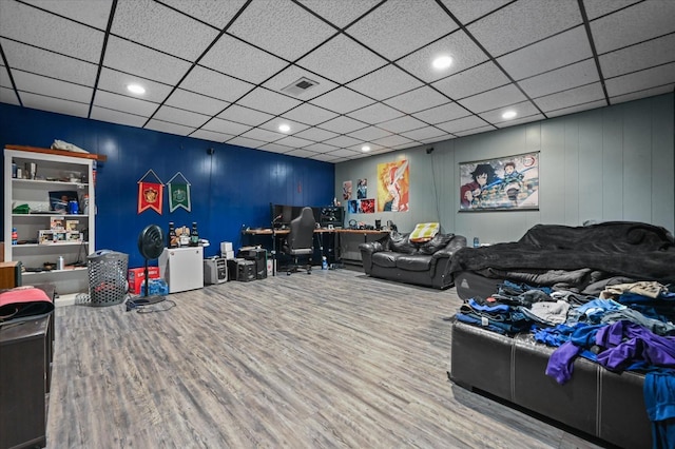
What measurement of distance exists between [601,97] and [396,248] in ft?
12.7

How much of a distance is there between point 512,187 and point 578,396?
4306mm

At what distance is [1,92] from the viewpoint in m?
3.67

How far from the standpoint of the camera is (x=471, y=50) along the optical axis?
280cm

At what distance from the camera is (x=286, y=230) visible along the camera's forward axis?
21.9ft

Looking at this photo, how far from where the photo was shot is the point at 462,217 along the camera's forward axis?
19.0 ft

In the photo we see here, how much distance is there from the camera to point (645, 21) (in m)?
2.40

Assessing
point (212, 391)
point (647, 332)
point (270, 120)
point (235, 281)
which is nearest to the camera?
point (647, 332)

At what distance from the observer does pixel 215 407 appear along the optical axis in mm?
1860

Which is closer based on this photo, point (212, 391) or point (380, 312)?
point (212, 391)

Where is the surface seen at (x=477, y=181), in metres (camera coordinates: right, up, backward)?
(2.61, 0.80, -5.57)

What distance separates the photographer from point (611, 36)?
259 cm

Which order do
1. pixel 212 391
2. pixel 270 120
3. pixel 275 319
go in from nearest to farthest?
1. pixel 212 391
2. pixel 275 319
3. pixel 270 120

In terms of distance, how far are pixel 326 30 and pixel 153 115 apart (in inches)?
133

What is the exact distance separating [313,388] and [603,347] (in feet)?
5.61

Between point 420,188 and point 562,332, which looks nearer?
point 562,332

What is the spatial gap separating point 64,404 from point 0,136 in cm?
426

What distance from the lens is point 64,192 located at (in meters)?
4.45

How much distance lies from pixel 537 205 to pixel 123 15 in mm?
5732

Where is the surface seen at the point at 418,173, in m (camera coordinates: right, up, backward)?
(1.76, 1.11, -6.48)

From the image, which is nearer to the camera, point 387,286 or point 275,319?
point 275,319

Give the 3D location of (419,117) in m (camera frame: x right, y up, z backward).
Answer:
(1.29, 1.68, -4.68)

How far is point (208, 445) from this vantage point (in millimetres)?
1532
